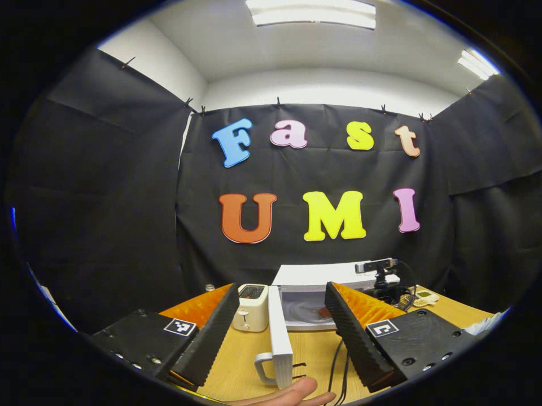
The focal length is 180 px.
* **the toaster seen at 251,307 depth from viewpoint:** 45.9 cm
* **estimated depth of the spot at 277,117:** 101.2 cm
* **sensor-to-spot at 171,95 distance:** 82.1 cm
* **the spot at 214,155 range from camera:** 98.6 cm
